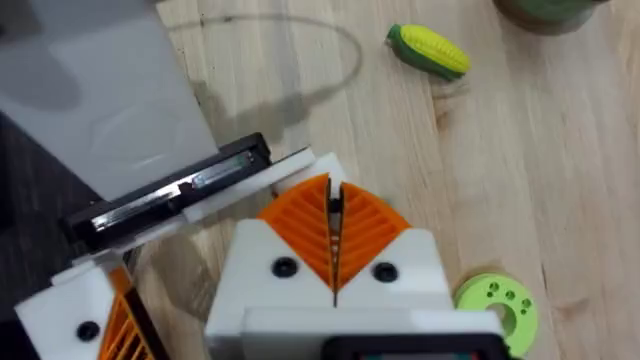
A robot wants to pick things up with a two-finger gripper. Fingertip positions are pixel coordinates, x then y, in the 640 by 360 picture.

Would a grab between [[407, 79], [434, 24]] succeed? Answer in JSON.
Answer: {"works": true}

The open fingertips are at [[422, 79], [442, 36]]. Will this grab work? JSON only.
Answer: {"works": true}

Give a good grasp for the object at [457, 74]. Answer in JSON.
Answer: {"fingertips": [[421, 79], [434, 29]]}

